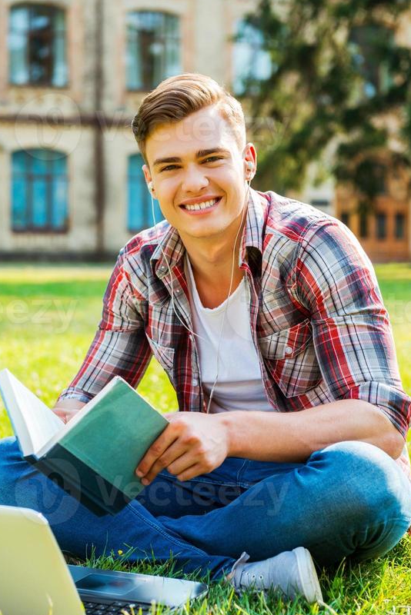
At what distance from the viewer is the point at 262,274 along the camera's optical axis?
235cm

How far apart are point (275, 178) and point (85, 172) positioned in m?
7.05

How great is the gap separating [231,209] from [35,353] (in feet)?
11.8

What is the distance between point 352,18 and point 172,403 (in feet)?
38.5

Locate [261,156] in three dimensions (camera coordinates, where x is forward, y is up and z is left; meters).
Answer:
(15.03, 2.60, -0.96)

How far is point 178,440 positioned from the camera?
6.22ft

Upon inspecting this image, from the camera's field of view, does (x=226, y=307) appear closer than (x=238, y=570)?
No

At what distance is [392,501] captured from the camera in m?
2.02

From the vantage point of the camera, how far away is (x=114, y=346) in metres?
2.65

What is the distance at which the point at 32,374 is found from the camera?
15.9ft

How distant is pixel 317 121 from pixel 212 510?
41.4 feet

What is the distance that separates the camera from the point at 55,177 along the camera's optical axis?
20498 millimetres

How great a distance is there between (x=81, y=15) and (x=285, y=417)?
1968 cm

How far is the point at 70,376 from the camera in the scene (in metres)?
4.84

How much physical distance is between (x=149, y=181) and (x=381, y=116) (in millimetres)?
12859

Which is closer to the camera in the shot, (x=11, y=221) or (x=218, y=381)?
(x=218, y=381)

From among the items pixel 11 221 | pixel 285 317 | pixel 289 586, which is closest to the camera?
pixel 289 586

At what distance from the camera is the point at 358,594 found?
79.7 inches

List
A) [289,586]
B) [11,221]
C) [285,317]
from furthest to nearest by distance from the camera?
[11,221] → [285,317] → [289,586]

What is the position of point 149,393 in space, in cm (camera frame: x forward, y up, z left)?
(446, -44, 29)

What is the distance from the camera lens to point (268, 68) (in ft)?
69.9

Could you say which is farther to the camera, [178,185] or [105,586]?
[178,185]

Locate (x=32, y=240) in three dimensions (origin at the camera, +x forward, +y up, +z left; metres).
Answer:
(20.36, 1.58, 4.05)
